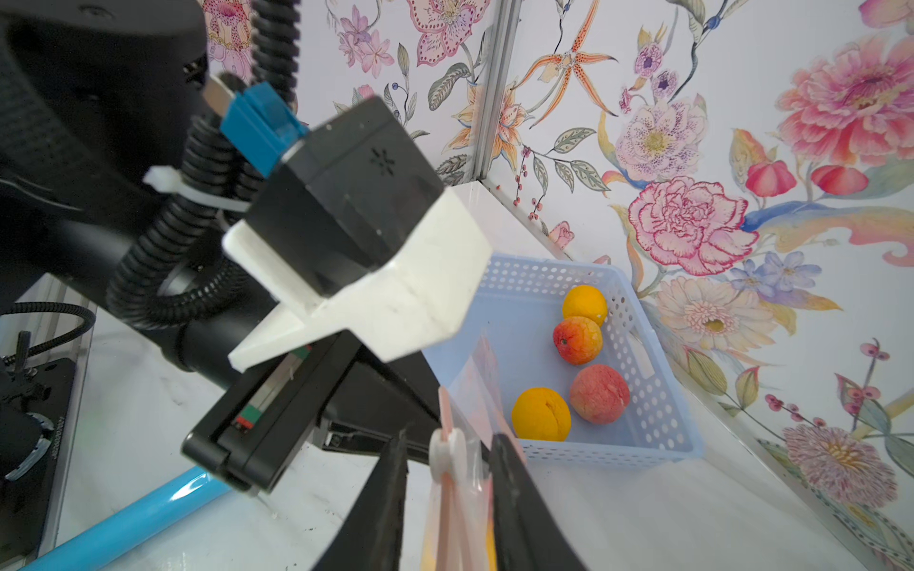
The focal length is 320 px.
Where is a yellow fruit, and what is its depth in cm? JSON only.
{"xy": [541, 415], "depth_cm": 35.8}
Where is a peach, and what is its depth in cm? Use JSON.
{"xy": [576, 334], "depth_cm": 43.6}
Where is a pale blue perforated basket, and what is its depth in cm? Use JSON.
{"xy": [515, 310], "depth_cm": 51.7}
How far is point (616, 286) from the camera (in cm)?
48.9
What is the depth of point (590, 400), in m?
0.389
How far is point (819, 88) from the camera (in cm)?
32.2
